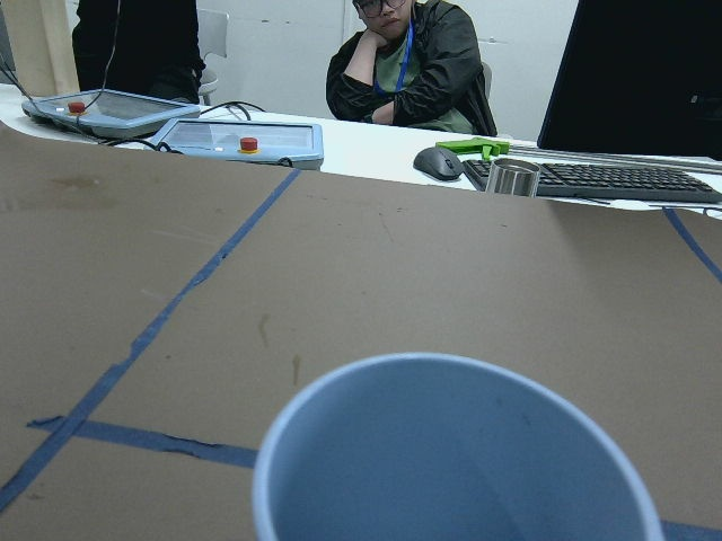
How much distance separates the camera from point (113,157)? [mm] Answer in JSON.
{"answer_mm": 585}

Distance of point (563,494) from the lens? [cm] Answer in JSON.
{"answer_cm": 12.3}

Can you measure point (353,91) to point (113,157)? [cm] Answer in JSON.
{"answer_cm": 108.9}

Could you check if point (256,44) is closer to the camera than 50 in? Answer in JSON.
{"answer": false}

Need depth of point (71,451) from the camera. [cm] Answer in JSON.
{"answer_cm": 23.1}

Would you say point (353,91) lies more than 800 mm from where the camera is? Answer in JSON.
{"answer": true}

